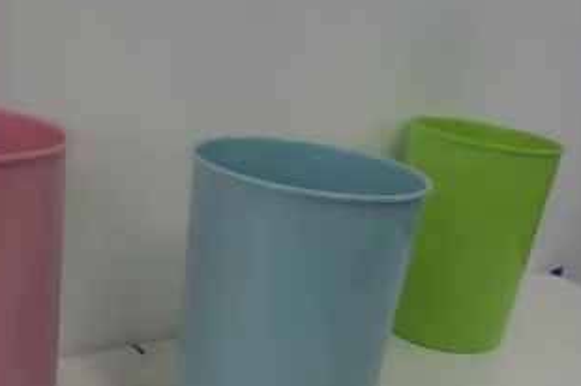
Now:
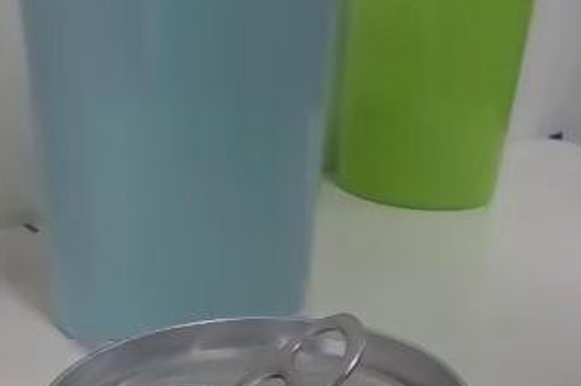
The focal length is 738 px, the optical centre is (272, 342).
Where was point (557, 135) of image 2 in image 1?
[558, 271]
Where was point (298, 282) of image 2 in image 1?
out of view
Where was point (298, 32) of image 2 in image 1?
[384, 282]
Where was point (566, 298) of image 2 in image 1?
out of view
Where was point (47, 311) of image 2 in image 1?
out of view
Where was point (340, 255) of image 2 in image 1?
out of view
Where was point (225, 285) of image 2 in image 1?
out of view
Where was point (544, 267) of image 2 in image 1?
out of view
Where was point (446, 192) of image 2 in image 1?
[466, 338]
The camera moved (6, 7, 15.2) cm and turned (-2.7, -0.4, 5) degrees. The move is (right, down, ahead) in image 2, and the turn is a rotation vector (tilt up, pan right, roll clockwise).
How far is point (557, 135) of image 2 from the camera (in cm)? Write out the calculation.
In image 1: (558, 271)
Lens distortion: small
Corrected for the turn = (558, 271) rotated by (2.7, 0.4, -5) degrees = (557, 210)
Parallax in y = 210 - 135 = 75 px
Pixels from centre = 210 - 342 = -132 px
Depth = (focal length * move down - pixels from centre * move ahead) / parallax = (738 * 7 - (-132) * 15.2) / 75 = (5166 - (-2006.4)) / 75 = 7172.4 / 75 = 95.6 cm
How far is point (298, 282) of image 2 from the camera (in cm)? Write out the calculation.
In image 1: out of view, so can't triangulate
Depth ~ 40.6 cm
